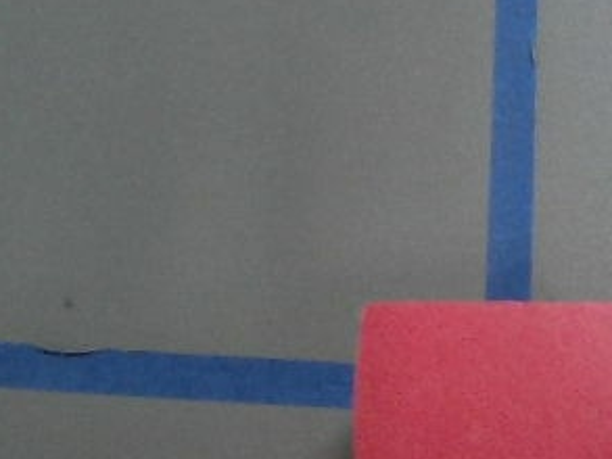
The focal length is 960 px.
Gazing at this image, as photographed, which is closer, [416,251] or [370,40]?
[416,251]

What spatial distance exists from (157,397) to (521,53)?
0.115m

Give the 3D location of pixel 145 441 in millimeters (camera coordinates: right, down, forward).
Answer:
(-34, 45, 209)

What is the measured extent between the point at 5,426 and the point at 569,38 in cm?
15.5

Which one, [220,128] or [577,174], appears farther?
[220,128]

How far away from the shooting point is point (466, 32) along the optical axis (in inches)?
9.17

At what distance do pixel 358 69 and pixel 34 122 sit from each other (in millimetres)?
78

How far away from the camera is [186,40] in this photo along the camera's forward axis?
0.245 m

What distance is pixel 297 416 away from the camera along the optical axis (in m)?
0.205

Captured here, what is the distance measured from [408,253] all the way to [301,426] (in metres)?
0.045

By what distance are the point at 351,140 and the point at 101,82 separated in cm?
6.3

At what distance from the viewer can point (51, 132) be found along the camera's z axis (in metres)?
0.242

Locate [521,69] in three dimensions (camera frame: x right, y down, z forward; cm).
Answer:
(5.1, -3.8, 22.7)

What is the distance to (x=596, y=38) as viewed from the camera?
226 millimetres

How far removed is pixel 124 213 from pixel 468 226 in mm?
79

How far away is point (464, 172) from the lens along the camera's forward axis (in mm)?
219

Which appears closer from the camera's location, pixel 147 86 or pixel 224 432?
pixel 224 432

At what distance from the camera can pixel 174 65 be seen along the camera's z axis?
0.797 ft

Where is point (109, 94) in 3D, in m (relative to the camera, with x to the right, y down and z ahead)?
(-0.046, -0.032, 0.243)

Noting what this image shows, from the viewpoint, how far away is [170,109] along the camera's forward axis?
0.782ft

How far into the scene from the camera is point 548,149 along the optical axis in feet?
0.715
